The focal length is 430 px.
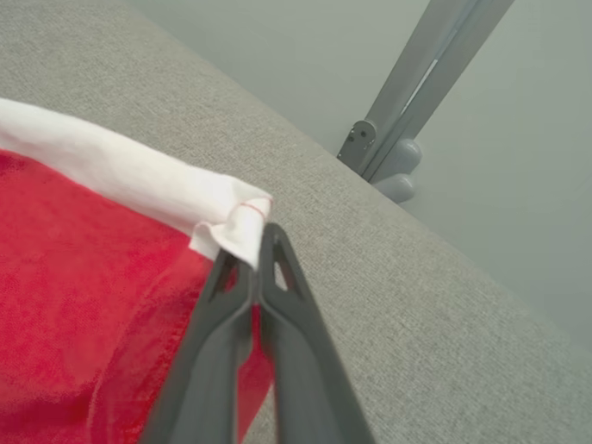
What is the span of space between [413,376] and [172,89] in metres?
0.228

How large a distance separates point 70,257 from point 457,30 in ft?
1.444

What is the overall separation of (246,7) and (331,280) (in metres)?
0.473

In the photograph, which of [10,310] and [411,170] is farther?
[411,170]

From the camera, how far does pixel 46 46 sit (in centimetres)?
26.2

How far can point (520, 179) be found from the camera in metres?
0.495

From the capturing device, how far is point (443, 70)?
0.480m

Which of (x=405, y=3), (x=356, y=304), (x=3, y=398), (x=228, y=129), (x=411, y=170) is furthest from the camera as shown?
(x=411, y=170)

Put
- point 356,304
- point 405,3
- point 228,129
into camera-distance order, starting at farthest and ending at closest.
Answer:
point 405,3, point 228,129, point 356,304

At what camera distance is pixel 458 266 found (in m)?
0.273

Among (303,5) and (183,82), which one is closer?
(183,82)

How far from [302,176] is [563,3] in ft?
1.007

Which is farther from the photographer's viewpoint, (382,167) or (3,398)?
(382,167)

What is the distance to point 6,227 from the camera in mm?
158

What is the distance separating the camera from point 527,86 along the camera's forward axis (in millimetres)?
443

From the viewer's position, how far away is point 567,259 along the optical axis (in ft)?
1.667

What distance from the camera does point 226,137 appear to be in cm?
26.9

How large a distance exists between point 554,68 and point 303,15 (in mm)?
278

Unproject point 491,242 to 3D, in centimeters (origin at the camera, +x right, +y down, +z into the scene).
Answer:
(23.4, 2.5, 54.9)

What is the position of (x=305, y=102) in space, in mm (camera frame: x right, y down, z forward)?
(11, -168, 593)

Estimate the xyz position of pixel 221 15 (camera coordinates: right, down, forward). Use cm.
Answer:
(-10.7, -29.8, 58.6)

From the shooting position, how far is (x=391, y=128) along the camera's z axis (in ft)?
1.807

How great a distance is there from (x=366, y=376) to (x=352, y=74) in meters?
0.422
